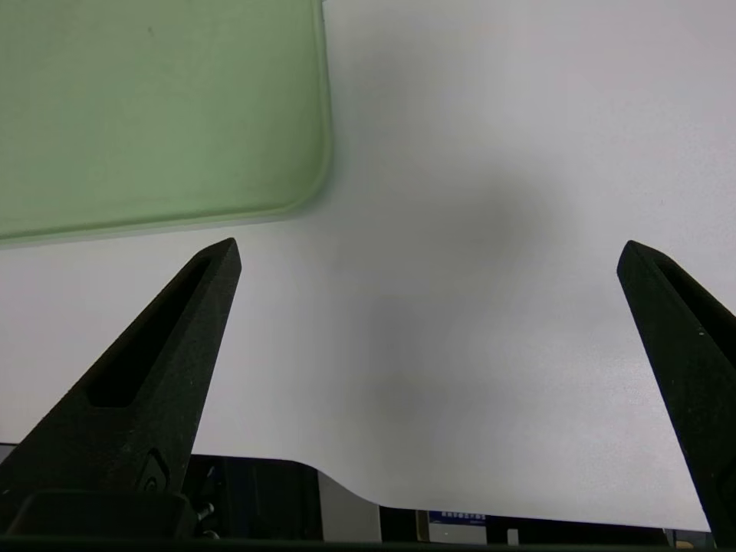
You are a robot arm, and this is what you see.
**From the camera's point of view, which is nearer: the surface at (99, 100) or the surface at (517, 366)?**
surface at (517, 366)

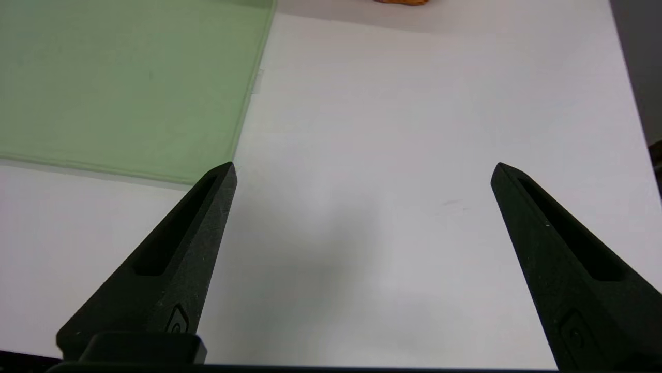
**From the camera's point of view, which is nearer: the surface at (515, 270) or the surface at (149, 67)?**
surface at (515, 270)

